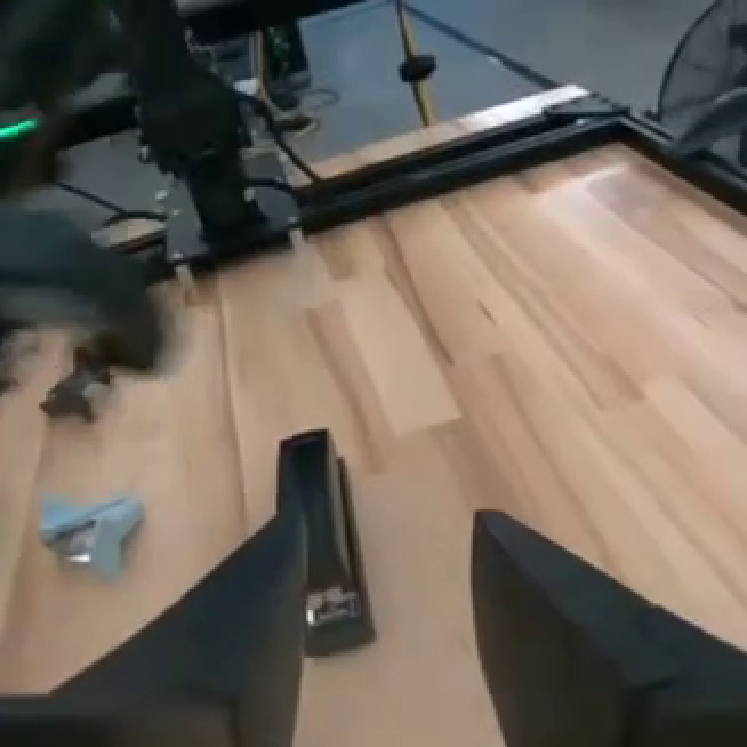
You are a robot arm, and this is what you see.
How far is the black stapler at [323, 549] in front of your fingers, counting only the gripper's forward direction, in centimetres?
roughly 18.4 cm

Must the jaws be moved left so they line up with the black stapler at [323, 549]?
yes

